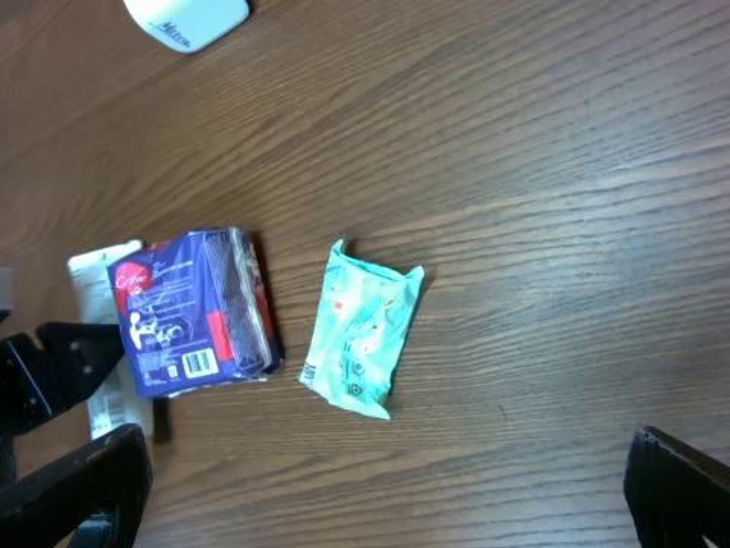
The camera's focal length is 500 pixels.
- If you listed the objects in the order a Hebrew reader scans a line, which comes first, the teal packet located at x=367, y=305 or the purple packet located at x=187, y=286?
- the teal packet
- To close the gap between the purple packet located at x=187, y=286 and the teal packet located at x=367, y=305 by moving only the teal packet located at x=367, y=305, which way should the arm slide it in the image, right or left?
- left
